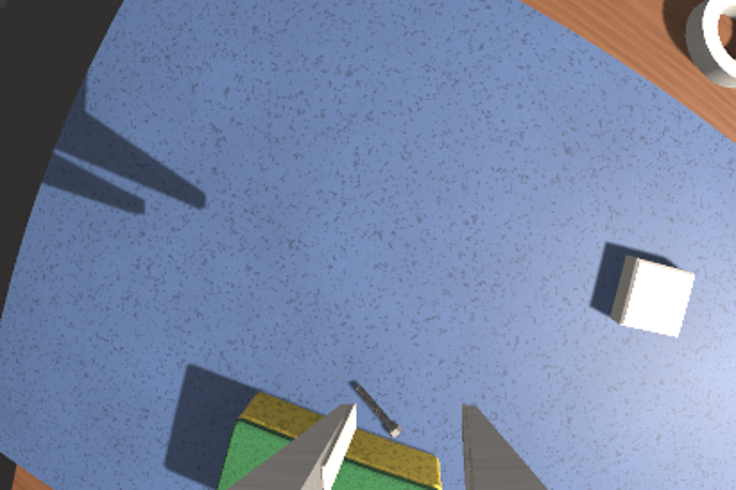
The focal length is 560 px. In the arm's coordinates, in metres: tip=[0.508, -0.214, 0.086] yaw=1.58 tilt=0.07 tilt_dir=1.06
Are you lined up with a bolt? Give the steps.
Bolt: pixel (380, 412)
Going straight down, the gripper lands at: (411, 313)
Gap right in the picture ≈ -0.015 m
Gap up in the picture ≈ -0.047 m
Picture right, in the arm's axes = (cos(yaw), sin(yaw)) = (cos(1.58), sin(1.58)) = (-0.009, 1.000)
Picture up, in the arm's axes = (-sin(yaw), cos(yaw)) = (-1.000, -0.009)
Move = gap right × picture right + gap up × picture up = -0.015 × (-0.009, 1.000) + (-0.047) × (-1.000, -0.009) = (0.047, -0.015) m
Goal = tip + move = (0.508, -0.214) + (0.047, -0.015) = (0.555, -0.229) m
Distance to move = √(0.047² + (-0.015)²) = 0.049 m
Lined up (within 0.02 m)? 0.049 ≥ 0.02, so no
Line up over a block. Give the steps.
Block: pixel (652, 295)
Going straight down, the gripper lands at: (411, 313)
Gap right in the picture ≈ 0.110 m
Gap up in the picture ≈ 0.011 m
Picture right, in the arm's axes = (cos(yaw), sin(yaw)) = (cos(1.58), sin(1.58)) = (-0.009, 1.000)
Picture up, in the arm's axes = (-sin(yaw), cos(yaw)) = (-1.000, -0.009)
Move = gap right × picture right + gap up × picture up = 0.110 × (-0.009, 1.000) + 0.011 × (-1.000, -0.009) = (-0.012, 0.110) m
Goal = tip + move = (0.508, -0.214) + (-0.012, 0.110) = (0.496, -0.104) m
Distance to move = √((-0.012)² + 0.110²) = 0.111 m
Lined up already (within 0.02 m)? 0.111 ≥ 0.02, so no
